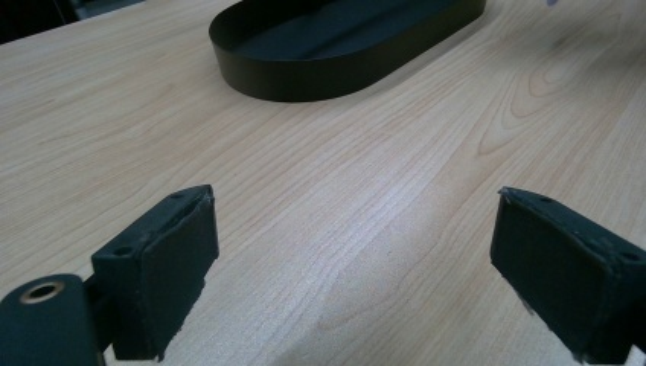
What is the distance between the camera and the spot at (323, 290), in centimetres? 13.8cm.
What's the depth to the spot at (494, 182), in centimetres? 17.1cm.
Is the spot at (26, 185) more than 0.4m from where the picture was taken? No.
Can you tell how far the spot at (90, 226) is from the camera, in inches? 6.7in.
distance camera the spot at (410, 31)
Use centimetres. 24.5cm.
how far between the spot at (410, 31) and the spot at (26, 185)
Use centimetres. 27.2cm.
